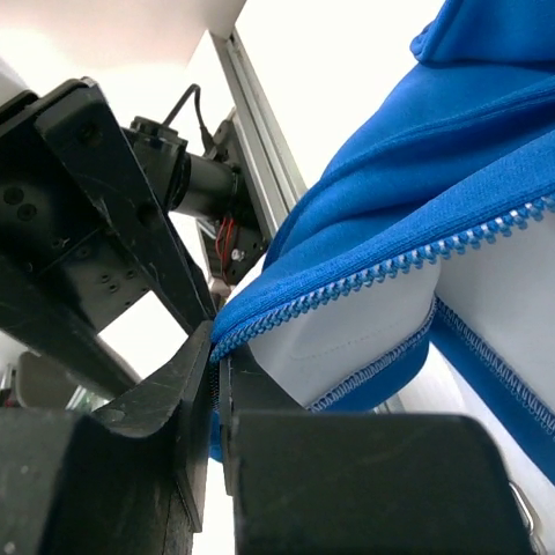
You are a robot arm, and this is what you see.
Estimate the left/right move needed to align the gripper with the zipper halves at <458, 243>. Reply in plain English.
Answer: 53 mm to the right or so.
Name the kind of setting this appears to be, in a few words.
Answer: A bright, white robot workspace
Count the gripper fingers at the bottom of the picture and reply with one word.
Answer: Two
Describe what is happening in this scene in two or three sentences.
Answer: A dark gripper is pinching the edge of a blue garment with a pale lining and a blue zipper edge. Other black robotic parts with cables and a metal rail are visible behind it, against a bright white background.
